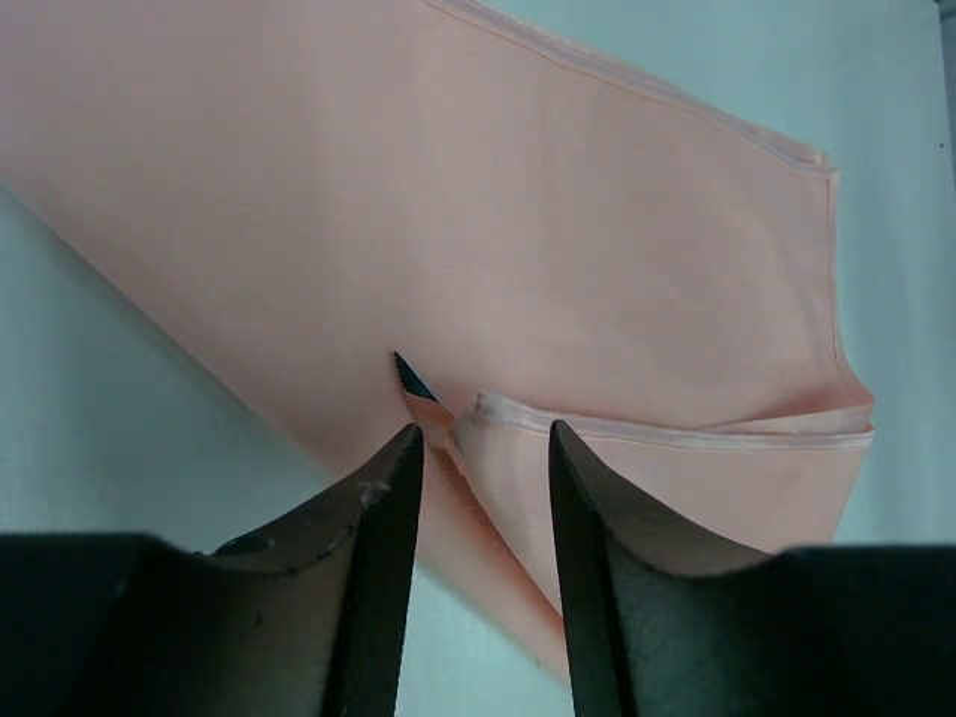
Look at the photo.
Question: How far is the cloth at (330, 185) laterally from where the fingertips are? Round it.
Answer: 4 cm to the left

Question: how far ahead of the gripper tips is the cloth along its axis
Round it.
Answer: 6 cm

